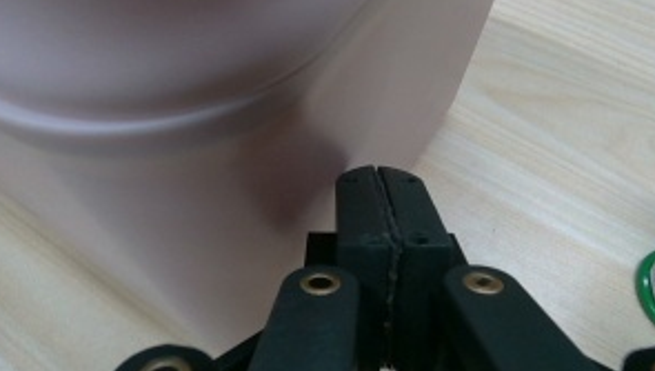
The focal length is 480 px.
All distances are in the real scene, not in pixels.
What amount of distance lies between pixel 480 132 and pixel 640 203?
7.0cm

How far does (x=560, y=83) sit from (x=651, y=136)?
4.6cm

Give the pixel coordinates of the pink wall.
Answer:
[196, 152]

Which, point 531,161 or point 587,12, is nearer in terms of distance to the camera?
point 531,161

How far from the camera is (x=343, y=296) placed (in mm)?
68

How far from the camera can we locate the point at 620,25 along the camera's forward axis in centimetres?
25.3

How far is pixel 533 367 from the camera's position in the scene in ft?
0.18

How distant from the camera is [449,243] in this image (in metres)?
0.08

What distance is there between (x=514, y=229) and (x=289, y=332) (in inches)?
5.77

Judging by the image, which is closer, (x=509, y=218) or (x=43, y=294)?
(x=43, y=294)

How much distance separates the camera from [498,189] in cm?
19.6

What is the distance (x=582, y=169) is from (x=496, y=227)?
2.00 inches

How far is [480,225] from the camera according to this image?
0.612ft

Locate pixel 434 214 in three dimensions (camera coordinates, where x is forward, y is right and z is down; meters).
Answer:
(0.088, 0.019, 0.005)

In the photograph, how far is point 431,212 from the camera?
8.8cm

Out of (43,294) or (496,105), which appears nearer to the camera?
(43,294)

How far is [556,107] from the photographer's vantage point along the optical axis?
0.722 ft

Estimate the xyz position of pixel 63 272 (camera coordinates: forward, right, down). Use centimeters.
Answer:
(16.9, -9.2, 3.0)
